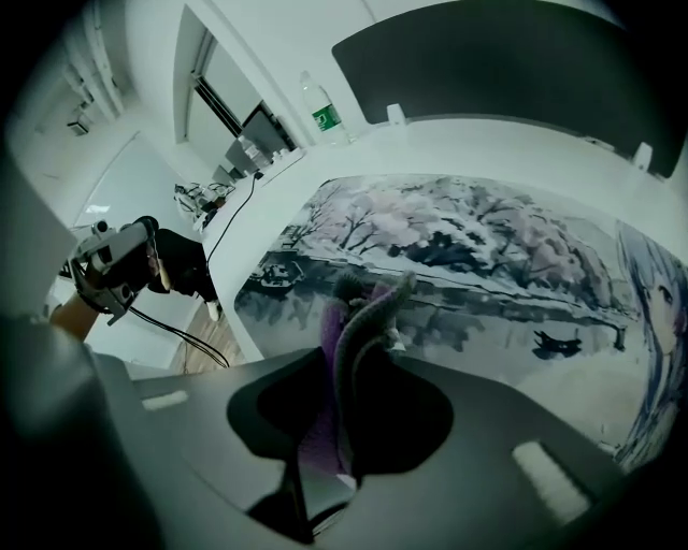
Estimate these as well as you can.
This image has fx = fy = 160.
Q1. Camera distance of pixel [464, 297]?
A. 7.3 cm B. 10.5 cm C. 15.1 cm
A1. B

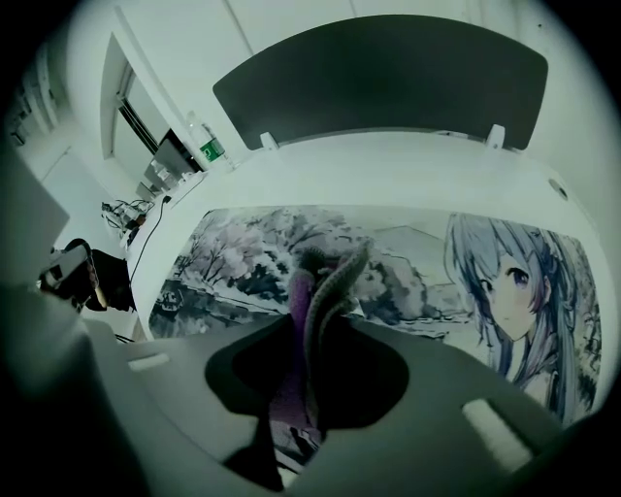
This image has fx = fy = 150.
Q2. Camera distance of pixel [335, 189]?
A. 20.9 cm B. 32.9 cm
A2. A

